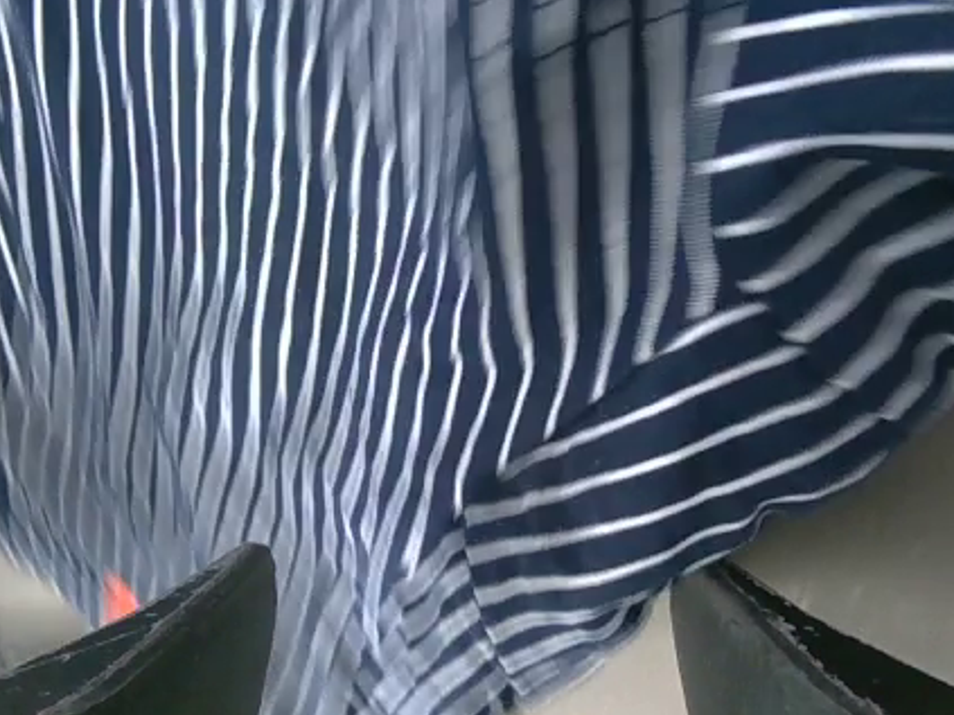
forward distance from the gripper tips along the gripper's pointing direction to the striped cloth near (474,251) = 25 mm
